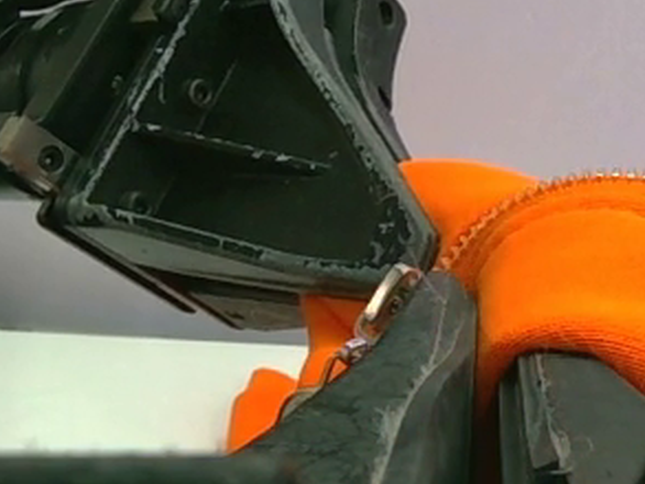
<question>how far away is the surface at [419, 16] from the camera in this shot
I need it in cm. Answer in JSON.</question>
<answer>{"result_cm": 72.3}</answer>
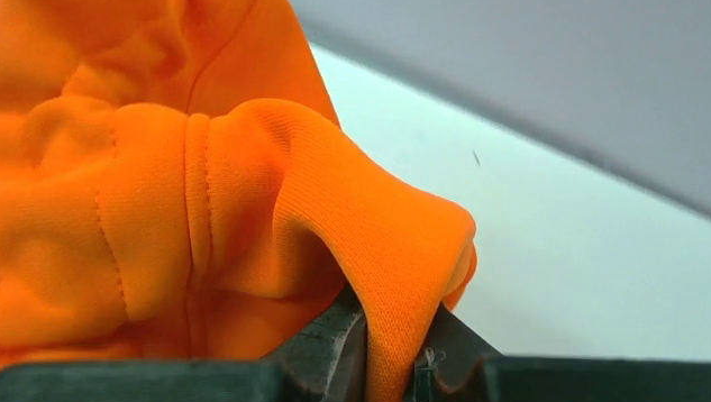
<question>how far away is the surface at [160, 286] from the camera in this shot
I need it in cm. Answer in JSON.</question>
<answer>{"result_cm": 14.3}</answer>
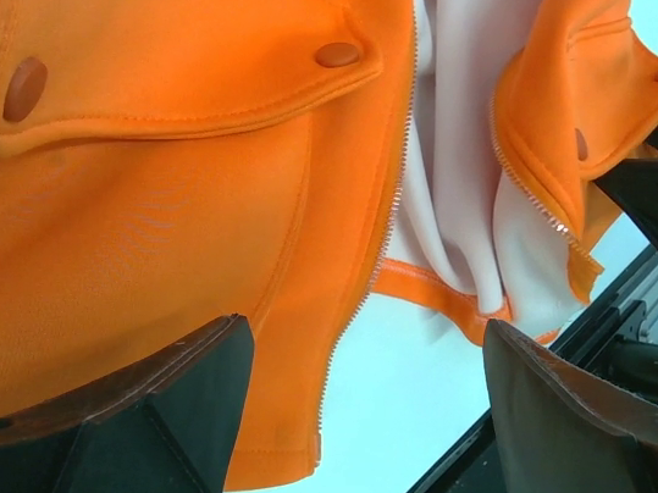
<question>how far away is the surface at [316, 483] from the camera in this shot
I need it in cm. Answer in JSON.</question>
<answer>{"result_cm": 26.4}</answer>
